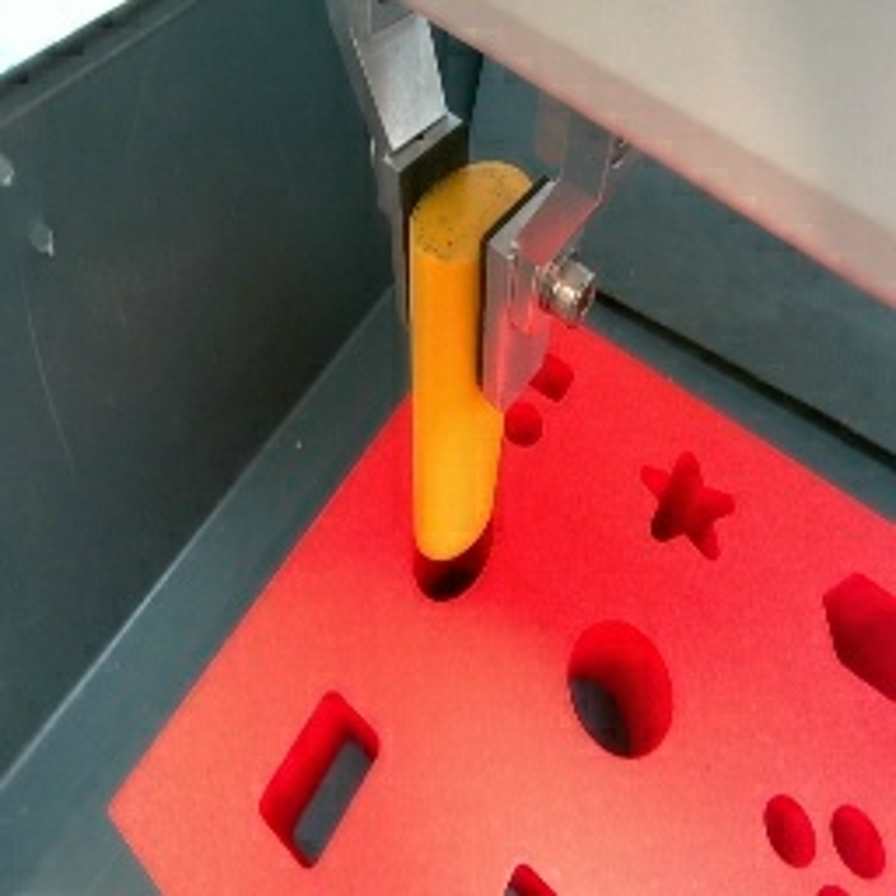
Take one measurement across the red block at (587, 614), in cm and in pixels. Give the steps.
True size: about 23.9 cm
Edge pixels: (250, 614), (883, 614)
Size in pixels = 883 - 250 = 633 px
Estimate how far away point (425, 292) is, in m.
0.123
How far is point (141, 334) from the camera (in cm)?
22.5
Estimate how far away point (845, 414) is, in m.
0.288
